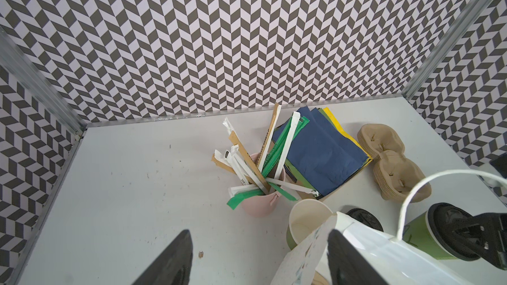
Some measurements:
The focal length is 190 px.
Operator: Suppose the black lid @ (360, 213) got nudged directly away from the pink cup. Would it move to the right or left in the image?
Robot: Right
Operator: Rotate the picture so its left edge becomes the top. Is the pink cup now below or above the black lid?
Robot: Above
